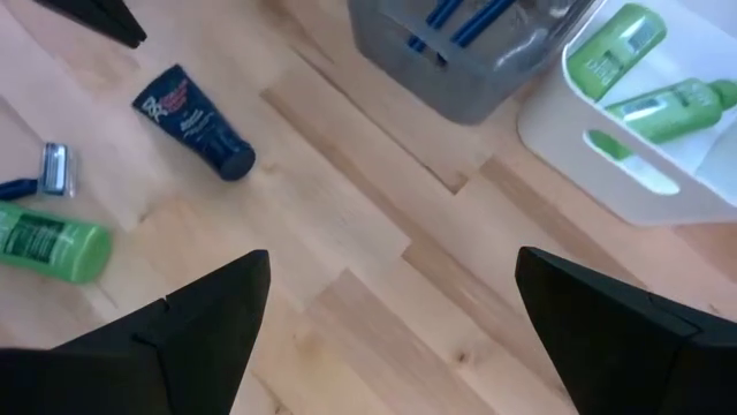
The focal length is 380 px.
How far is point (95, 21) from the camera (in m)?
0.155
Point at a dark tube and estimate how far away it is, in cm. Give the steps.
Pixel: (194, 121)
Edge pixels: (152, 81), (244, 174)
Span in pixels = sqrt((244 - 152)**2 + (174 - 81)**2) = 131 px
True span ~ 8.8 cm
Depth = focal length * true span / span in pixels = 380 * 8.8 / 131 = 25.5 cm
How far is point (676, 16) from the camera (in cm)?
29.7
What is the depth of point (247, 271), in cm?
8.9
